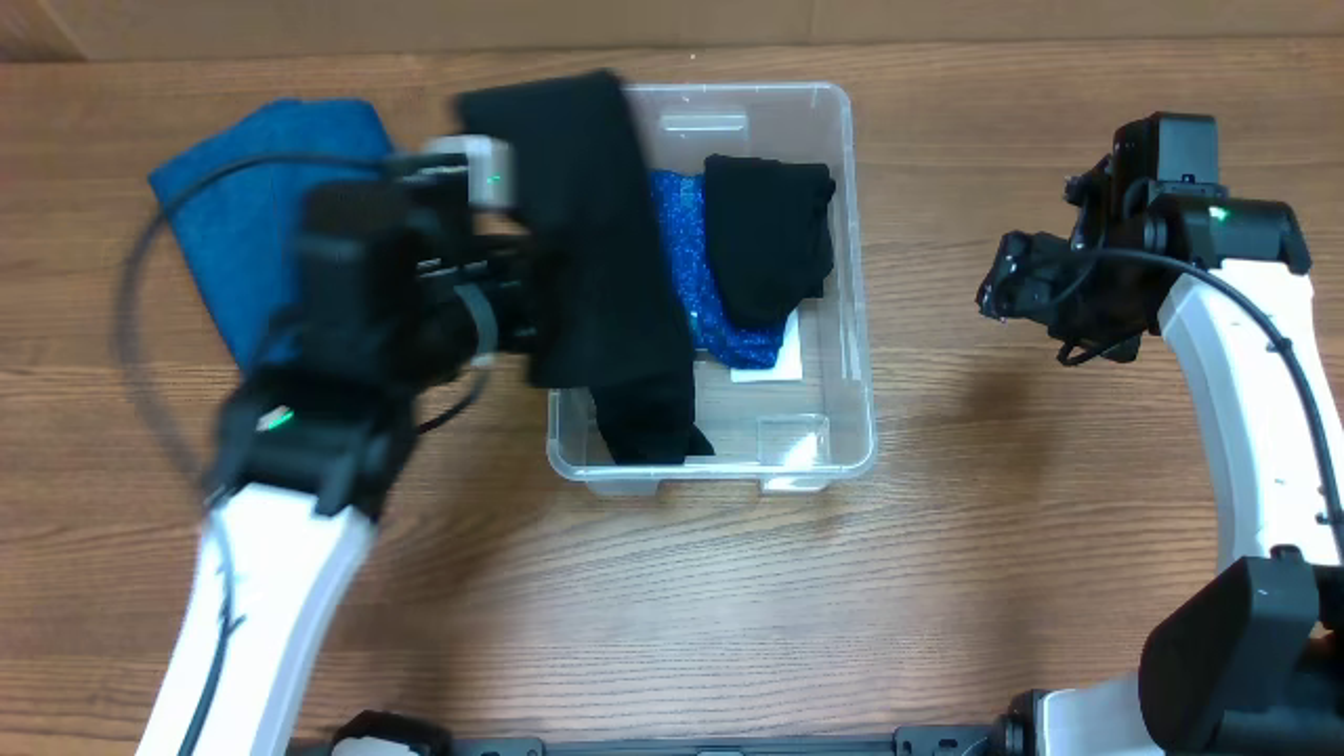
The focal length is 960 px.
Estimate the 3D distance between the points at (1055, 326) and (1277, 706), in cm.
32.8
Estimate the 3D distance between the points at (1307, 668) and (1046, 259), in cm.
34.7
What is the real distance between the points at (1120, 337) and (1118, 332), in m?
0.004
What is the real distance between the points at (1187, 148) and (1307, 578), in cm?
30.0
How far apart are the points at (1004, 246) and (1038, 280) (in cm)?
3.9
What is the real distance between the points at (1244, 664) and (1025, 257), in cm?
36.4
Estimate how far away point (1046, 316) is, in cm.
70.9
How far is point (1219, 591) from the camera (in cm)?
43.5
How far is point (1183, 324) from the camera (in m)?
0.529
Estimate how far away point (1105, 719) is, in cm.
58.7
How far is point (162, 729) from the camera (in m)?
0.401
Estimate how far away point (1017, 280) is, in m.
0.730
